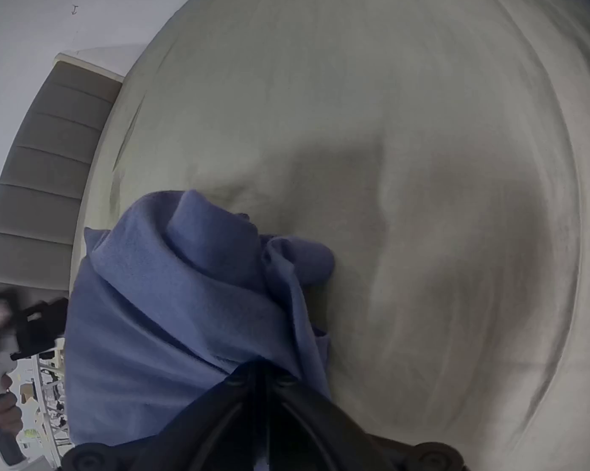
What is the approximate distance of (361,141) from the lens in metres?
0.106

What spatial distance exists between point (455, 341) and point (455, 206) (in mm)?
49

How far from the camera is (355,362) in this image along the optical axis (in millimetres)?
86

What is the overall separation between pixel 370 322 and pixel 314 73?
140 millimetres

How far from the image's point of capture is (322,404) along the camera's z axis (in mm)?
65

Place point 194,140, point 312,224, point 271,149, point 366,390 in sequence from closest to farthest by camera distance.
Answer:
point 366,390 → point 312,224 → point 271,149 → point 194,140

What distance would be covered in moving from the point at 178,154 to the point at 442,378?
0.243m

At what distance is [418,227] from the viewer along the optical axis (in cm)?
8.6

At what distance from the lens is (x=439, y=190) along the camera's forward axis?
0.275 feet

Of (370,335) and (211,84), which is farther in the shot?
(211,84)

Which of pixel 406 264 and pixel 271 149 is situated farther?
pixel 271 149

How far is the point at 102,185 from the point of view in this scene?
15.66 inches

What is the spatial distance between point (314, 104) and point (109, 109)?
1093 mm

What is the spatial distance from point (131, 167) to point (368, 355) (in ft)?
1.163

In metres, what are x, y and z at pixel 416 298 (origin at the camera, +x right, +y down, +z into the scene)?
(0.045, 0.022, 0.081)

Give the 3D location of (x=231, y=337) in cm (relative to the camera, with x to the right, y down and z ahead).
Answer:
(-2.4, 3.9, 8.5)

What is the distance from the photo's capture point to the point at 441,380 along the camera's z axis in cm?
6.7

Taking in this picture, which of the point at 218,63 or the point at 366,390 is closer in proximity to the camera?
the point at 366,390

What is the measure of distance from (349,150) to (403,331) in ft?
0.265

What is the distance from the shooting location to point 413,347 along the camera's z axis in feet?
0.251

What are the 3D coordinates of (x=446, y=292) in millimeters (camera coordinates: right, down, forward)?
(55, 18, 75)

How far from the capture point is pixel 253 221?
0.131m

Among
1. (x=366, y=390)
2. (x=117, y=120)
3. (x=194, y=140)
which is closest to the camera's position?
(x=366, y=390)
